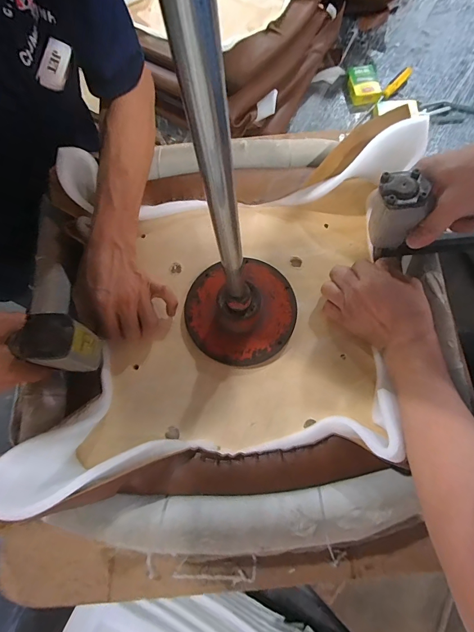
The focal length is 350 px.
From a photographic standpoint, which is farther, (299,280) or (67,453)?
(299,280)

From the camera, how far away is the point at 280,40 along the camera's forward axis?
80.5cm

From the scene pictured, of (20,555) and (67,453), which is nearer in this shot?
(67,453)

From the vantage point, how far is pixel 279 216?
0.507 metres

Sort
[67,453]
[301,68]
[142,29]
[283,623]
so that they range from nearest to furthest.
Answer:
[67,453] → [142,29] → [301,68] → [283,623]

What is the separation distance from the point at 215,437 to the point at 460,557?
254mm

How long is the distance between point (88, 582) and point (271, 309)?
15.57 inches

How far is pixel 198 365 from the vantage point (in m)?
0.463

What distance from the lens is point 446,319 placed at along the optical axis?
17.12 inches

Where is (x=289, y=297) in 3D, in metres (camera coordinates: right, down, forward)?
(0.070, -0.026, 0.463)

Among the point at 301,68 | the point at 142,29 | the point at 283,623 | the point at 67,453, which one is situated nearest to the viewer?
the point at 67,453

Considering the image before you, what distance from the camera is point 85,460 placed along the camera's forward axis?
0.443m

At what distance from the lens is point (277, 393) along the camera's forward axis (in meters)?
0.442

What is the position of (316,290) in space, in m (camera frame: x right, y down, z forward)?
(0.110, -0.035, 0.479)

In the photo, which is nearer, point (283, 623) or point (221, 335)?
point (221, 335)

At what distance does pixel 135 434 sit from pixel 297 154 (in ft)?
1.495

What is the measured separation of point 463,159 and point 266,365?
31.0cm

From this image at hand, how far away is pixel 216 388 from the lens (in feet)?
1.470

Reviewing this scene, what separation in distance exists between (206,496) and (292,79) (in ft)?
3.222

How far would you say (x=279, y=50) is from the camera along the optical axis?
0.823 meters

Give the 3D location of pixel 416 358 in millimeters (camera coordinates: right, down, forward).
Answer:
(198, 46, 381)

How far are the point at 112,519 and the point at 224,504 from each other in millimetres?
122

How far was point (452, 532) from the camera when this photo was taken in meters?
0.284
